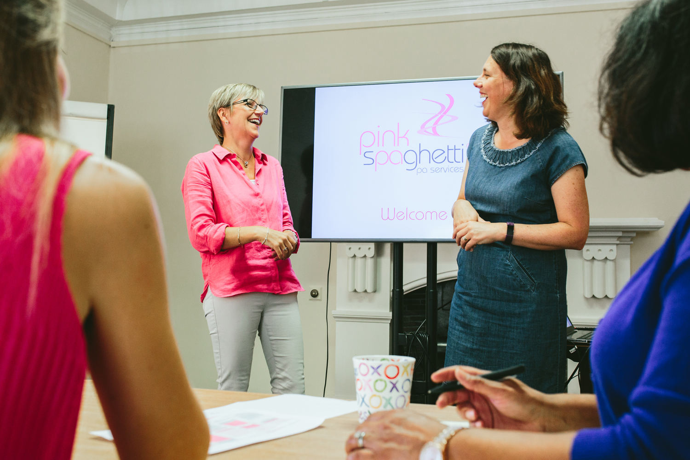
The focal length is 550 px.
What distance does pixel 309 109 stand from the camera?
2760 mm

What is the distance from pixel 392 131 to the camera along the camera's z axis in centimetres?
269

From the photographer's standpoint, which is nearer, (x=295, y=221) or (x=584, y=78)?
(x=295, y=221)

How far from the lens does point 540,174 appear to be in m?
1.41

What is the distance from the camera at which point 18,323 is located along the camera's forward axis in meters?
0.35

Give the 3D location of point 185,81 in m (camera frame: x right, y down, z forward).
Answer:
(-1.15, -1.07, 3.96)

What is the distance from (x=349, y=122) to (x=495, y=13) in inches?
54.9

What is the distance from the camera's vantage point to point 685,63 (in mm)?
476

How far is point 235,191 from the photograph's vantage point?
6.97ft

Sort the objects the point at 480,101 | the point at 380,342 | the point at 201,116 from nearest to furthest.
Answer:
1. the point at 480,101
2. the point at 380,342
3. the point at 201,116

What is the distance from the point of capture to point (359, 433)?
1.83 feet

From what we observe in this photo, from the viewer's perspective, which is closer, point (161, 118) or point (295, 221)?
point (295, 221)

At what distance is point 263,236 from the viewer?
200 cm

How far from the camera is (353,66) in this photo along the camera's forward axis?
12.0ft

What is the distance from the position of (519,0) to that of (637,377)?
11.0 ft

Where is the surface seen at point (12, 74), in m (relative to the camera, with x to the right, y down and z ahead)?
(-0.23, -0.11, 0.38)

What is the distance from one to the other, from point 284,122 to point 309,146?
182mm

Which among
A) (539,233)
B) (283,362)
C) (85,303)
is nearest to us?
(85,303)

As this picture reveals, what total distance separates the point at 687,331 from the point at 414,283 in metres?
3.06

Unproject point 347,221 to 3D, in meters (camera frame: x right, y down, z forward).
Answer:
(0.01, -0.04, 2.71)

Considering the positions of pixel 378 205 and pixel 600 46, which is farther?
pixel 600 46

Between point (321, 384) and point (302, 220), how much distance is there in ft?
4.40

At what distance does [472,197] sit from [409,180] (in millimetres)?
1116
